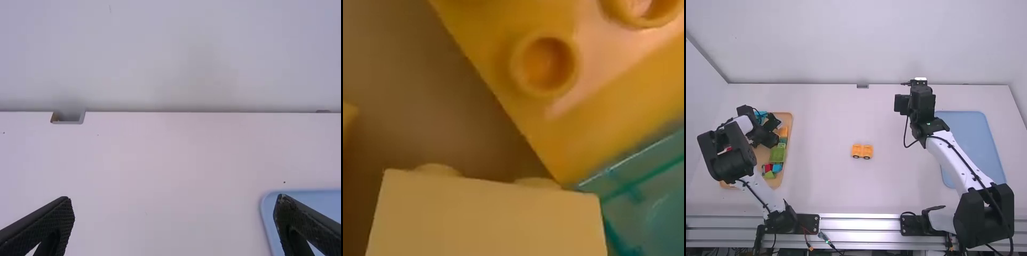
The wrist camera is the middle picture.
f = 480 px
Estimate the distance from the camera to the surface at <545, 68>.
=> approximately 7 cm
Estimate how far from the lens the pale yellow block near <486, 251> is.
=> approximately 7 cm
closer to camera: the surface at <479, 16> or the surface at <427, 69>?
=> the surface at <479, 16>
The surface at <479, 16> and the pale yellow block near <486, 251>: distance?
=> approximately 3 cm
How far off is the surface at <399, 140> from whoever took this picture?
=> approximately 9 cm
